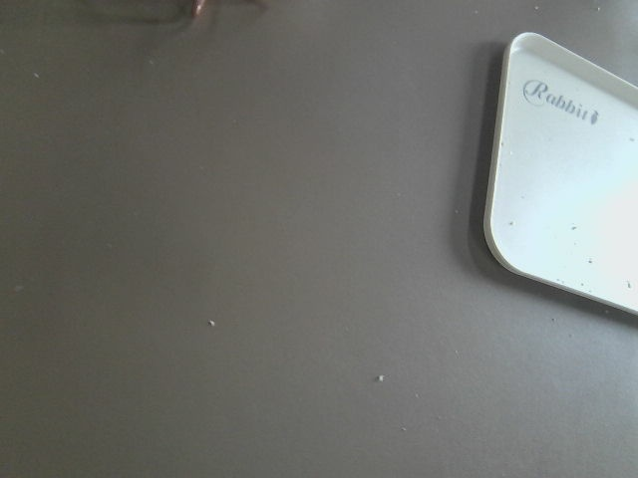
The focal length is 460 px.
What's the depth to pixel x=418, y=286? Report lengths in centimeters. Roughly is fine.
32 cm
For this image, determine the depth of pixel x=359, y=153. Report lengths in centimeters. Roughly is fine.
33 cm
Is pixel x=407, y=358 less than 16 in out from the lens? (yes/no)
Yes
